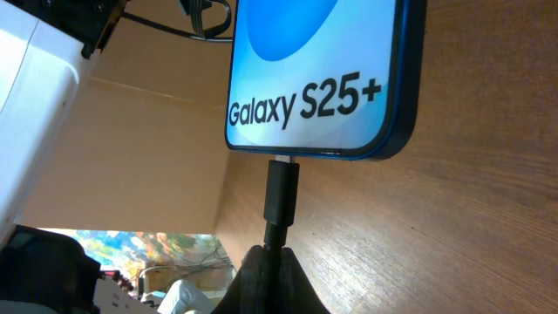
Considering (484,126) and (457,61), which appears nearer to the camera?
(484,126)

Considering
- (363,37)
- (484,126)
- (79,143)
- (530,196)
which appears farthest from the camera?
(79,143)

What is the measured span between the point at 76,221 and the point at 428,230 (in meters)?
0.85

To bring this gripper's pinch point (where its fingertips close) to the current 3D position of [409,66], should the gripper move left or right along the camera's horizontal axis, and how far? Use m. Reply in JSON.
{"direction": "right", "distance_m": 0.027}

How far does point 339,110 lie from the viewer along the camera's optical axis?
0.07 m

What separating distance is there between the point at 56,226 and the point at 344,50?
935 mm

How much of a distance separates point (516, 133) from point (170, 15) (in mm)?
731

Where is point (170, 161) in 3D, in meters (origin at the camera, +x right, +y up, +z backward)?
(-0.308, -0.016, -0.821)

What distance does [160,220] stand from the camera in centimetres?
85.4

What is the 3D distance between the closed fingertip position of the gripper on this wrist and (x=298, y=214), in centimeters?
42.5

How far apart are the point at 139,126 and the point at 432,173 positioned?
2.352ft

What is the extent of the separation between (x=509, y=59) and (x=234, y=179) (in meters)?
0.67

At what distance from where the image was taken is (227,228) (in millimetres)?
811

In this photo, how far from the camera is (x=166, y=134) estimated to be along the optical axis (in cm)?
79.8

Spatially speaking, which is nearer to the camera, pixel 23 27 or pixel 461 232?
pixel 23 27

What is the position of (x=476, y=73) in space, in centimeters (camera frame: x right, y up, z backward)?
(19.8, 8.2, -27.8)

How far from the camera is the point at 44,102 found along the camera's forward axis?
0.592 feet

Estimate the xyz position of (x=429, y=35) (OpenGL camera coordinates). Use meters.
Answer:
(0.180, 0.142, -0.330)

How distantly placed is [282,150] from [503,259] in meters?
0.26

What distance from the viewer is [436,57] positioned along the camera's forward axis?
1.043ft

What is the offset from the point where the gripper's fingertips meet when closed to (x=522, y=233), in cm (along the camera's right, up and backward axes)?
(20.1, -2.8, -13.4)

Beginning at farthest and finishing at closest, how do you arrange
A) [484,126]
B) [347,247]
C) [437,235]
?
[347,247] → [437,235] → [484,126]

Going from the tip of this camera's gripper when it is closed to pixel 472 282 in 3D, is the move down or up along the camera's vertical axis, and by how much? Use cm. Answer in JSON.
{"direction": "down", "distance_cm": 8.0}

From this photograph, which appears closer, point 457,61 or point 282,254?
point 282,254

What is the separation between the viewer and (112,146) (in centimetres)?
75.2

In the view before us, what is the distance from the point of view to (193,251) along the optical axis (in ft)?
8.67

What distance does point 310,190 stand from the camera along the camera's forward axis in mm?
491
